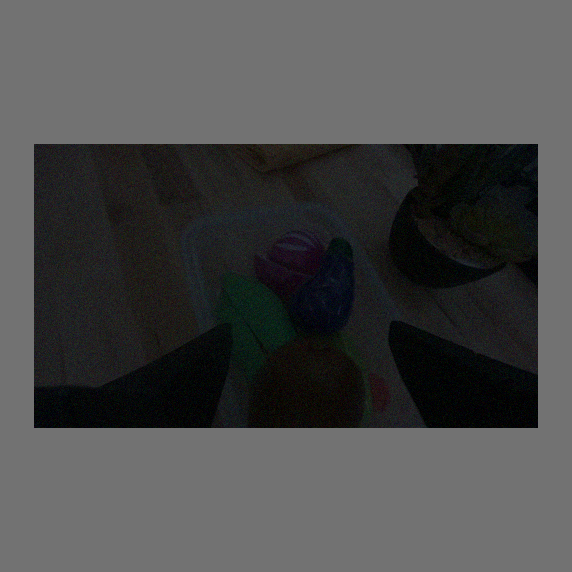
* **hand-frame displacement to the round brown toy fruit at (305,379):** Left: 0.4 centimetres, down: 1.0 centimetres and back: 1.8 centimetres
